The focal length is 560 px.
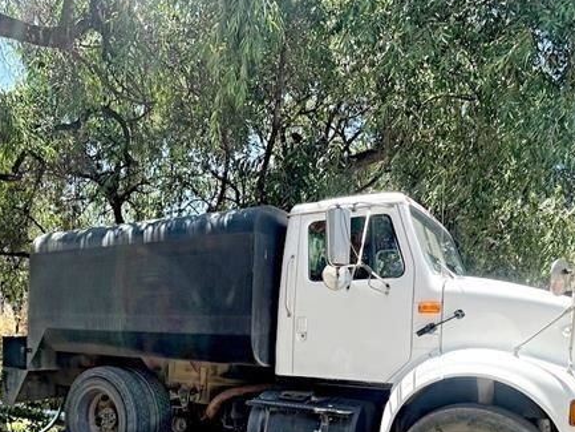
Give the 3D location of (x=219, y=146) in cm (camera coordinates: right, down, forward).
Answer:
(-100, -94, 817)

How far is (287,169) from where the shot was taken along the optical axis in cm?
799

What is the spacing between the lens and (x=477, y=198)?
25.3ft

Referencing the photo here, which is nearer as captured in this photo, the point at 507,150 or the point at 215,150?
the point at 507,150

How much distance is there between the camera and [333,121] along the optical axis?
8272mm

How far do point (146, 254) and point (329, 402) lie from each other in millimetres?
2107

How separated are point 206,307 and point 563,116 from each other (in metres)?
3.52

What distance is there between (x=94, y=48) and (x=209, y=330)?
373cm

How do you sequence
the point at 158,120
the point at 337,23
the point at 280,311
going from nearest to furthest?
the point at 280,311 → the point at 337,23 → the point at 158,120

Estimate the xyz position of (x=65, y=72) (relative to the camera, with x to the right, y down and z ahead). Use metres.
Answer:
(-2.75, -1.73, 6.97)

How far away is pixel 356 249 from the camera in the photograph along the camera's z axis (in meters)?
4.46

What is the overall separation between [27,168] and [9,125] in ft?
4.76

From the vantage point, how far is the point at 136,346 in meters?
5.06

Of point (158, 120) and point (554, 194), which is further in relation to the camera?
point (554, 194)

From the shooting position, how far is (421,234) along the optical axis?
451 centimetres

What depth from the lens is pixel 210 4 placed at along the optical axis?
516 cm

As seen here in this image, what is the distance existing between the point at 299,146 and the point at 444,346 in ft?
15.0

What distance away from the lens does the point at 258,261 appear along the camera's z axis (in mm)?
4609

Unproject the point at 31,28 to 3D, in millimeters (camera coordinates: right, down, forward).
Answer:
(-2590, -1847, 5710)

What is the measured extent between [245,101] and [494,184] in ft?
10.8

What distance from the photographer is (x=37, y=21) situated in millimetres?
6485

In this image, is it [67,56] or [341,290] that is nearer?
[341,290]

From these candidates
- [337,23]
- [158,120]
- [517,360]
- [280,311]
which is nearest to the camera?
[517,360]
